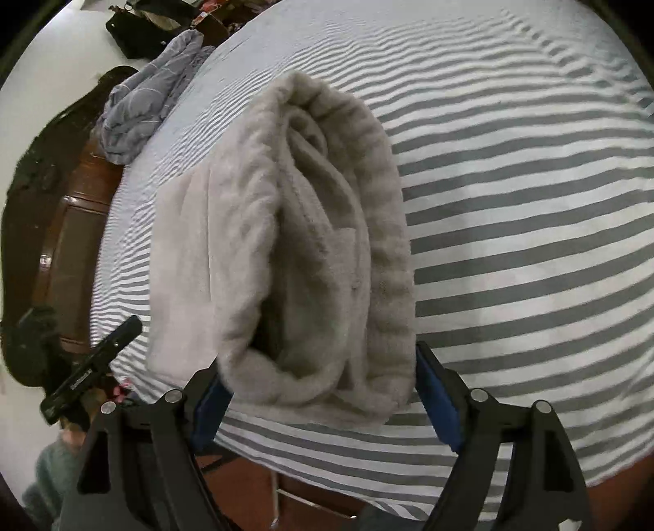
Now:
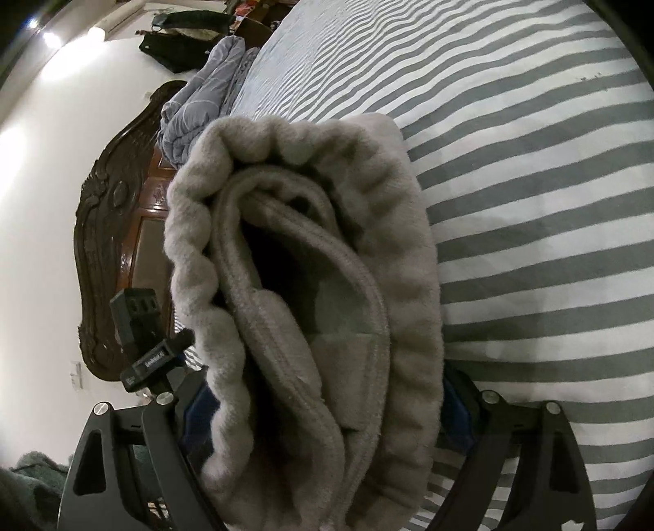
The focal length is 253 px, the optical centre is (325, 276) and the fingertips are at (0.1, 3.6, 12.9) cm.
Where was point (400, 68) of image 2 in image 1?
[367, 82]
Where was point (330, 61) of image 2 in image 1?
[303, 67]
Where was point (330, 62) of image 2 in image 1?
[302, 67]
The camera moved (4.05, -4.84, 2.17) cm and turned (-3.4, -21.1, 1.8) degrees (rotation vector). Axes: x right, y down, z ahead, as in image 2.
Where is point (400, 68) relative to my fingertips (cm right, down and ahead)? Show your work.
Match in image 1: (367, 82)
Lens distortion: too large to triangulate
Depth by eye: about 11.4 cm
Right of the camera: about 4.8 cm
Down from the camera: about -13.2 cm
Offset = (right, down, depth) - fingertips = (4.8, -13.2, 11.4) - (0.1, 3.6, 12.9) = (4.7, -16.8, -1.5) cm
Between the fingers? no
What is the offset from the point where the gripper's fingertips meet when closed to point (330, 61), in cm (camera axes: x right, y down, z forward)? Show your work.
Match in image 1: (303, 67)
Lens distortion: too large to triangulate
Depth by eye: about 19.1 cm
Right of the camera: about 0.5 cm
Down from the camera: about -22.4 cm
Offset = (right, down, depth) - fingertips = (0.5, -22.4, 19.1) - (0.1, 3.6, 12.9) = (0.4, -26.0, 6.2) cm
Between the fingers? no
